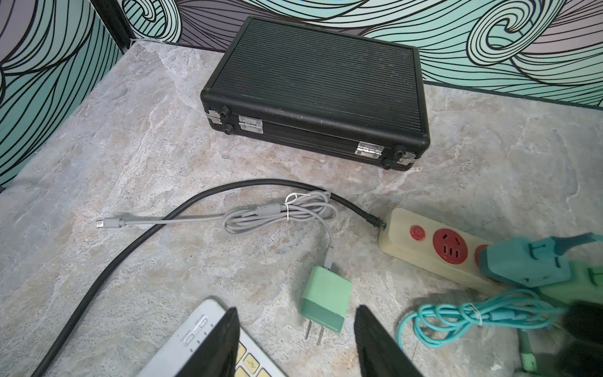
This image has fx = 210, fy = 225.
**To bring the teal plug to the middle of the view, should the viewport pan left or right?**
right

**If the gripper's shell got scuffed by the teal plug, which side, right or left in the camera's view, would the scuff most likely be on?**
right

**Would a rule saying the gripper must be to the right of the beige power strip, in the camera's view, be satisfied?**
no

